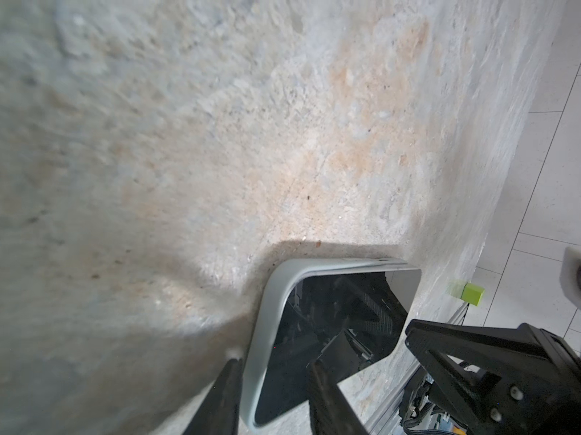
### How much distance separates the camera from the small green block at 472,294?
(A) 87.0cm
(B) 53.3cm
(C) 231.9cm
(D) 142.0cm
(B) 53.3cm

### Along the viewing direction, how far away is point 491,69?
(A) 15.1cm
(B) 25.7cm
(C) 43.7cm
(B) 25.7cm

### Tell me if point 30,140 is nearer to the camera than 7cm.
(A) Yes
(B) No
(A) Yes

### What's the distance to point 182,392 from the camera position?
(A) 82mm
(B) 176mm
(A) 82mm

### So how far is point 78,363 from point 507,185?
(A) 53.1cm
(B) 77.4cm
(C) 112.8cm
(B) 77.4cm

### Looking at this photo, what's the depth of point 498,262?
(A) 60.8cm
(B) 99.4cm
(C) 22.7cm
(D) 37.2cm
(A) 60.8cm

